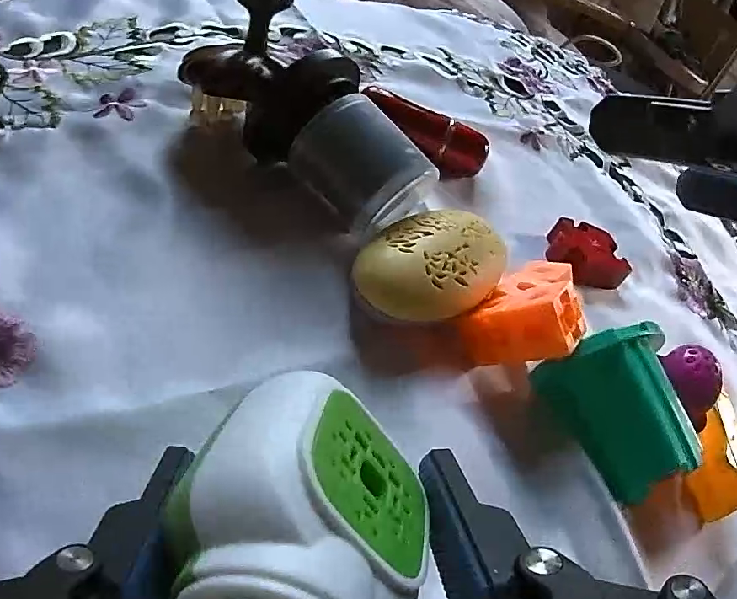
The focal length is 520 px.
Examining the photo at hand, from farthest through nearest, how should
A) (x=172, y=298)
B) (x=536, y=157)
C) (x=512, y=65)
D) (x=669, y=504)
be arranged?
(x=512, y=65), (x=536, y=157), (x=669, y=504), (x=172, y=298)

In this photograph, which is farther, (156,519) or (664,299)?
(664,299)

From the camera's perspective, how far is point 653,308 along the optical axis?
0.260 metres

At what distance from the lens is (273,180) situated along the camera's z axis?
8.07 inches

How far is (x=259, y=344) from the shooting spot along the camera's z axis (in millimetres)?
154

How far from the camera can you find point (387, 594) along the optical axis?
78 mm

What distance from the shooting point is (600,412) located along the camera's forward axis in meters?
0.167

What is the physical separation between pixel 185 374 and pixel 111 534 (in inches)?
2.64

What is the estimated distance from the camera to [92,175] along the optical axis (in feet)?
0.562

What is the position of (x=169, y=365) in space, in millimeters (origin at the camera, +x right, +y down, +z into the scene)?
(-56, 18, 137)

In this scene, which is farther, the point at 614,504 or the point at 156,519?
the point at 614,504

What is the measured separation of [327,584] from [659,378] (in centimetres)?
14.7

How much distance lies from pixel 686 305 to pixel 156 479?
30.5 cm

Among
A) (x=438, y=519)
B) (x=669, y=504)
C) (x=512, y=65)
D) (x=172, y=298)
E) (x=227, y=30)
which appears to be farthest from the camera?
(x=512, y=65)

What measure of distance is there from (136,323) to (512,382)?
0.424 feet

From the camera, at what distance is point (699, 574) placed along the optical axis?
0.155 meters

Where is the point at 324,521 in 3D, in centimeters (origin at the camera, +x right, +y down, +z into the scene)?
(-0.7, 3.6, 7.9)

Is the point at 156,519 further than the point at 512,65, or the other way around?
the point at 512,65

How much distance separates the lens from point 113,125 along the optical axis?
193 mm

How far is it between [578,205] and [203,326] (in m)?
0.243

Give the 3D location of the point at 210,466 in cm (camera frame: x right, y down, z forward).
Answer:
(-2.7, 2.9, 8.5)

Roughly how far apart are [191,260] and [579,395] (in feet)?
0.462

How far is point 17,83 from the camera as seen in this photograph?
0.628ft
